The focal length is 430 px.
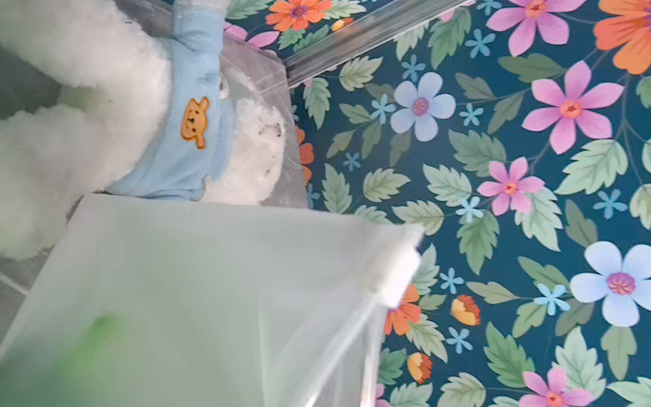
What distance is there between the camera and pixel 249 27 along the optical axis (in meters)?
0.57

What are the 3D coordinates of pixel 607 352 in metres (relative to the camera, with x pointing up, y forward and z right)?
(-0.158, 0.524, 0.314)

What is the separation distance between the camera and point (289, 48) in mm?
645

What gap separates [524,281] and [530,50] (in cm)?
26.5

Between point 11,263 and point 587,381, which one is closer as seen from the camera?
point 11,263

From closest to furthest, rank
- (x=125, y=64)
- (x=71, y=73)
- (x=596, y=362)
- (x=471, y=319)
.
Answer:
1. (x=71, y=73)
2. (x=125, y=64)
3. (x=596, y=362)
4. (x=471, y=319)

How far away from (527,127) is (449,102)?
0.329 feet

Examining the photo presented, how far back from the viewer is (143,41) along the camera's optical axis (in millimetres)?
294

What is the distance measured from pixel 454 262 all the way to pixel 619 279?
0.18m

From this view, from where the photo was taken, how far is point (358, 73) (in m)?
0.67

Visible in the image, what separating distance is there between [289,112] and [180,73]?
331mm

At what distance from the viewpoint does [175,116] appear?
0.31 metres

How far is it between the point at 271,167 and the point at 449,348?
367 millimetres

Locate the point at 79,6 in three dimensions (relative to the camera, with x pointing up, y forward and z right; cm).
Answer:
(10.7, 23.5, -14.4)

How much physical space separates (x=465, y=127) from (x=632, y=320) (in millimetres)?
275

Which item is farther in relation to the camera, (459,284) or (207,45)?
(459,284)

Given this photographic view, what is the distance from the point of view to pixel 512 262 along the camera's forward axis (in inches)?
22.48

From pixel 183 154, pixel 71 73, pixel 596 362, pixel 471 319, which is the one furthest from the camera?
pixel 471 319

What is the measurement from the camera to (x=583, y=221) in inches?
20.93

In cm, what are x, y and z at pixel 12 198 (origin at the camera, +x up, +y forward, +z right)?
(0.3, 21.3, -16.8)

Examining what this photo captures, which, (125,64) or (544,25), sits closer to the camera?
(125,64)

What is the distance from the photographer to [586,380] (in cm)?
53.5

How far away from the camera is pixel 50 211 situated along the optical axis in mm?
229
